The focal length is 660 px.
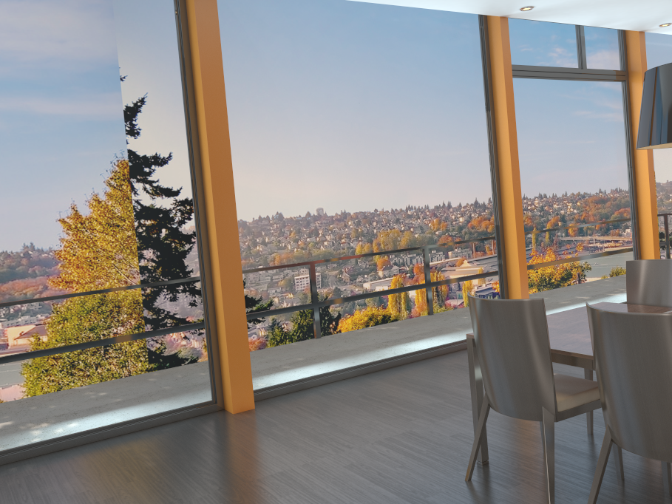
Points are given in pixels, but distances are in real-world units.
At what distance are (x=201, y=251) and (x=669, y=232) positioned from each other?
19.8 feet

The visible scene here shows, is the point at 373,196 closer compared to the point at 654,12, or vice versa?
the point at 373,196

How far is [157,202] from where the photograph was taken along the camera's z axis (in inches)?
186

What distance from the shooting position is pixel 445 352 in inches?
243

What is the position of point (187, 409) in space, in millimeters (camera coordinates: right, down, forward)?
(-1101, 1168, 4871)

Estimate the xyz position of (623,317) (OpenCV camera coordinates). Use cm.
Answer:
(108, 24, 248)

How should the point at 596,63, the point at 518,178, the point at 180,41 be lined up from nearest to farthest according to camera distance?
the point at 180,41 < the point at 518,178 < the point at 596,63

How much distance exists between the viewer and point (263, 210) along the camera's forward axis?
5188 mm

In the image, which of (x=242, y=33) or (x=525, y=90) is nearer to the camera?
(x=242, y=33)

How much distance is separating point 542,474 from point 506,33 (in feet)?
14.5

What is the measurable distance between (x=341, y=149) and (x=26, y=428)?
317cm

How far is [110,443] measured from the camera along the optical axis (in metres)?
4.43

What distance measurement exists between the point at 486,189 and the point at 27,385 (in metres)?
4.39

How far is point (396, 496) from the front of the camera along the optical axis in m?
3.29

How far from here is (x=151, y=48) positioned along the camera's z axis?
4.70m

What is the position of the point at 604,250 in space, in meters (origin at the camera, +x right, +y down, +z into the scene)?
(3.03, -0.01, 7.45)

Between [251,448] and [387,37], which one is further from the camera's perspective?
[387,37]

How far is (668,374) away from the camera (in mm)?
2434

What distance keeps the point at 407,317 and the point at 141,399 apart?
245 cm

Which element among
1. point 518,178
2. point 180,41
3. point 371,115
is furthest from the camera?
point 518,178

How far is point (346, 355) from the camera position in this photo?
18.4 feet

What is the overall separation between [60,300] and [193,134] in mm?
1506

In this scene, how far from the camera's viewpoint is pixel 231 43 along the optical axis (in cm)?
502
